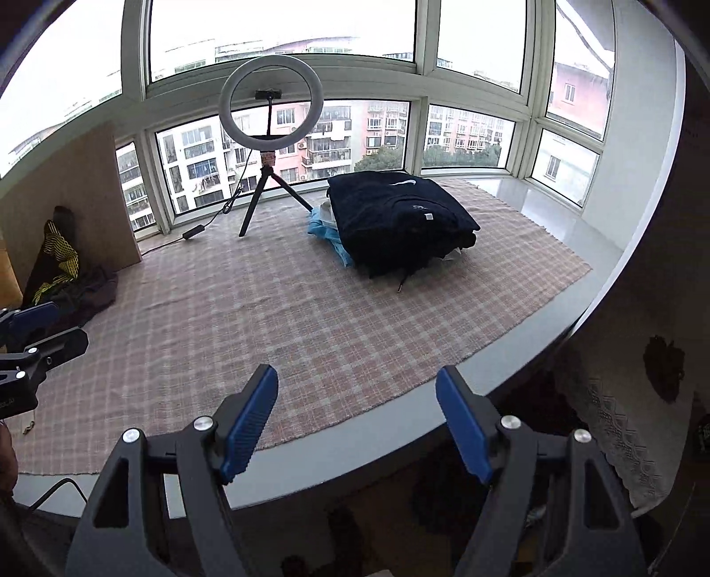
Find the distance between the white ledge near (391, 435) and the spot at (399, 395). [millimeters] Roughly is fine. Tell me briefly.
Estimated: 63 mm.
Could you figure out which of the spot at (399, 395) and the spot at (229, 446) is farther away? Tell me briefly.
the spot at (399, 395)
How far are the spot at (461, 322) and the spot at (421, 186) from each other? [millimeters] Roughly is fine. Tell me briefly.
Roughly 315 mm in a straight line.
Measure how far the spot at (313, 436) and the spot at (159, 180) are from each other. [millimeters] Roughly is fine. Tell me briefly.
772 mm
